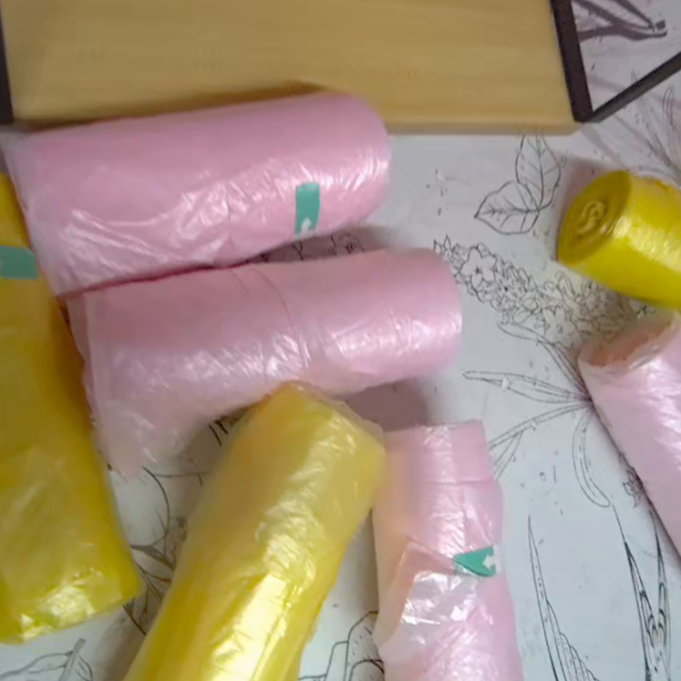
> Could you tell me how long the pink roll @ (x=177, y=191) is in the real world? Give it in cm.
13.7 cm
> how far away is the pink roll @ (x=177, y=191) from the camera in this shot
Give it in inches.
8.4 in
